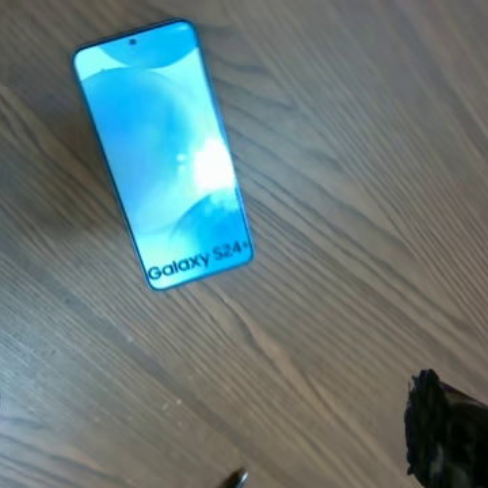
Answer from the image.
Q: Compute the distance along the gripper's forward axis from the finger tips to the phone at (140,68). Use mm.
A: 205 millimetres along the approach axis.
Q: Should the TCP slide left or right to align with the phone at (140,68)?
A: That's left.
